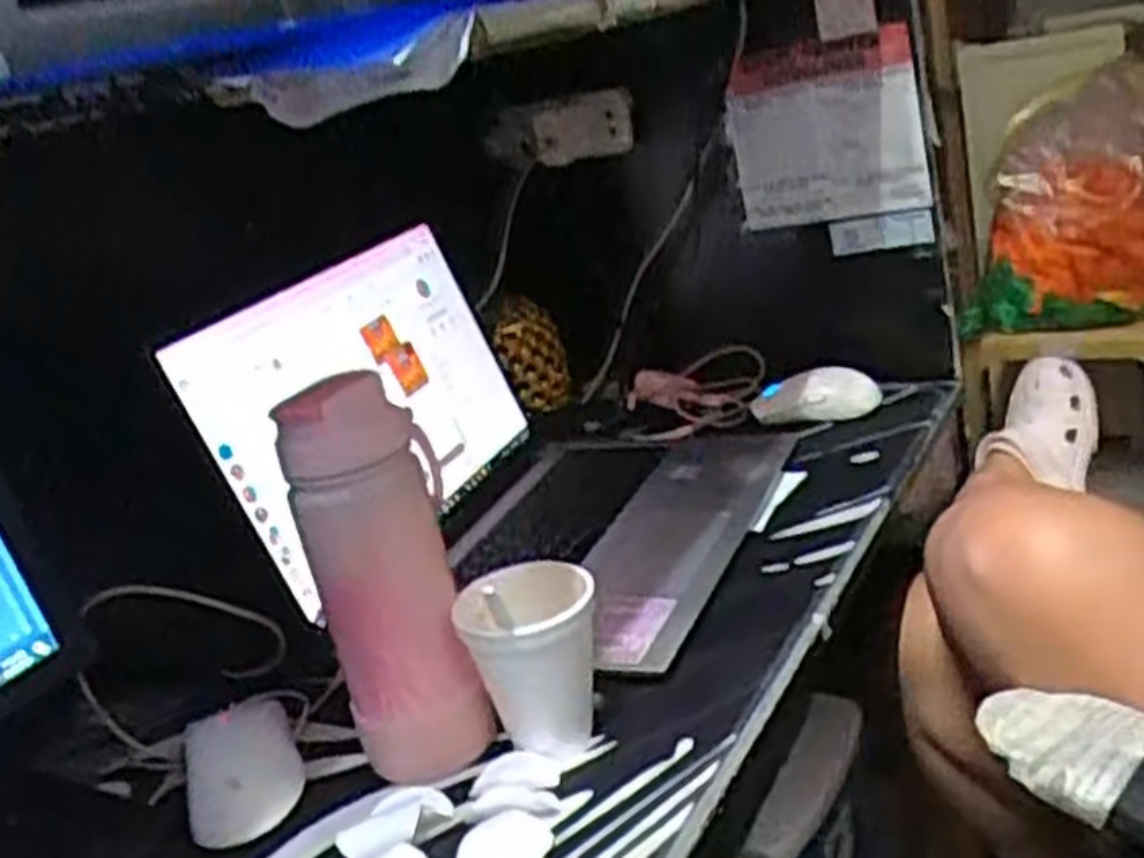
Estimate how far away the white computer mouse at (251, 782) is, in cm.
66.9
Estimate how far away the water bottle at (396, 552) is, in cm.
63.9
